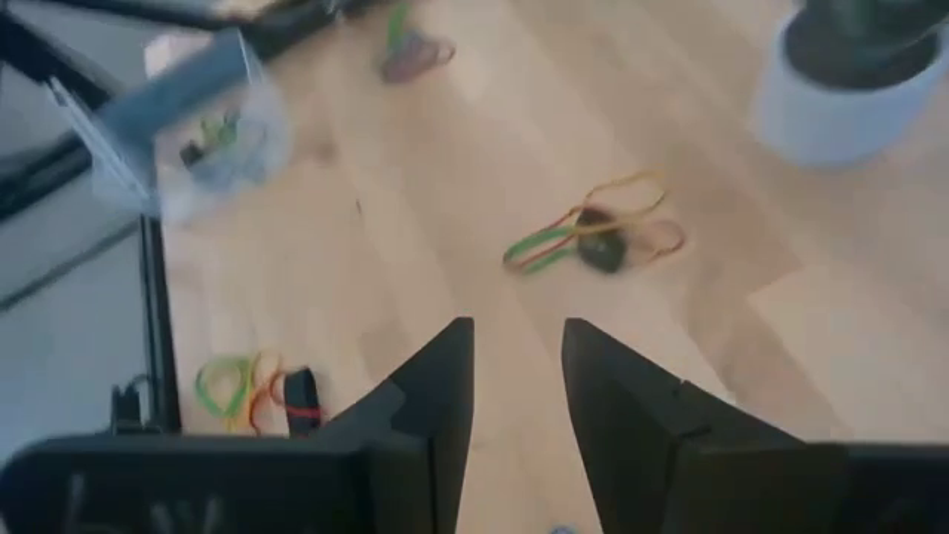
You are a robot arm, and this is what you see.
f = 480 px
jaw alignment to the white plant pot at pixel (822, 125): Right 226 mm, up 30 mm
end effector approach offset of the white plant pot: 238 mm
